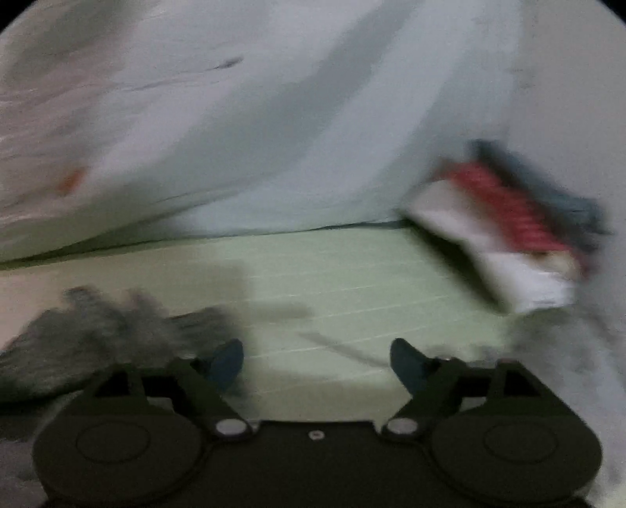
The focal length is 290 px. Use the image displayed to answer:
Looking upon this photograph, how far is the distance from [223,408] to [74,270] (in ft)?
1.485

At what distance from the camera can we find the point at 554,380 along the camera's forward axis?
0.697 feet

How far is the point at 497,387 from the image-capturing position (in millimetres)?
68

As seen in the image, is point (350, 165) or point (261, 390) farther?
point (350, 165)

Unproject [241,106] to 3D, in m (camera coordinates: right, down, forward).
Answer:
(-0.116, -0.240, 0.367)

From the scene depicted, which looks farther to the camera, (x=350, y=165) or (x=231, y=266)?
(x=350, y=165)

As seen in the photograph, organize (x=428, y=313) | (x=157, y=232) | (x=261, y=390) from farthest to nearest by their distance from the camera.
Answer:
1. (x=157, y=232)
2. (x=428, y=313)
3. (x=261, y=390)

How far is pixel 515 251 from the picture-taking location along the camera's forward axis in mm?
346

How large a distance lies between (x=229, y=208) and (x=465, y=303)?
403 mm

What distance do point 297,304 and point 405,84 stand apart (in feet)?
1.324

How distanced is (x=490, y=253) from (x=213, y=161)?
1.448 ft

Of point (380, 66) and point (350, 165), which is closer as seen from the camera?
point (380, 66)

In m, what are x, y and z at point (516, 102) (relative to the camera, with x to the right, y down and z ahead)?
(0.461, -0.397, 0.488)

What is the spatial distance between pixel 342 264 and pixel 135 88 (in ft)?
1.345

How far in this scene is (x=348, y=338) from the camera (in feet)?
1.010

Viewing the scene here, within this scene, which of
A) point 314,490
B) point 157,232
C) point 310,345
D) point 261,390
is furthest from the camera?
point 157,232

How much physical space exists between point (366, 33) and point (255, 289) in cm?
41.7

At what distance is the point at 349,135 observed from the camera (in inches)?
17.75

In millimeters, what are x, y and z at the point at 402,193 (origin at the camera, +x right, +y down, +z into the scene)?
(163, -154, 554)

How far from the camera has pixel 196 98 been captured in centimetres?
33.8

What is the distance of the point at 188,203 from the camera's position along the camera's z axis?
17.46 inches

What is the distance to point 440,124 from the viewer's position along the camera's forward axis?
477mm

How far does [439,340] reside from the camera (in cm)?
31.5
